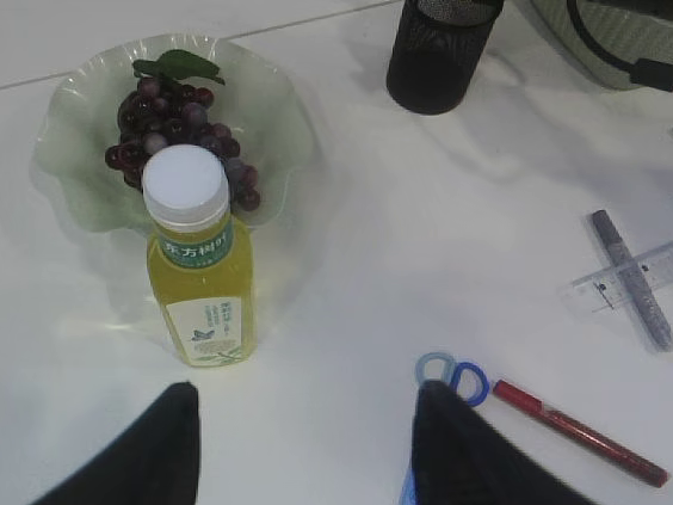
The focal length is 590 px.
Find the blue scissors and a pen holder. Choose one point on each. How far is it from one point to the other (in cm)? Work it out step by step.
Blue scissors: pixel (454, 369), depth ≈ 45.2 cm
Pen holder: pixel (443, 35), depth ≈ 49.0 cm
Offset in the image plane ≈ 27.1 cm
Depth offset = 49.0 - 45.2 = 3.8 cm
Total distance = √(offset in the image plane² + depth offset²) = √(27.1² + 3.8²) = 27.4 cm
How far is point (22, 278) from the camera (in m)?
0.473
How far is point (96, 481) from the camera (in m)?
0.081
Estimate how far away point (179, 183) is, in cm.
27.8
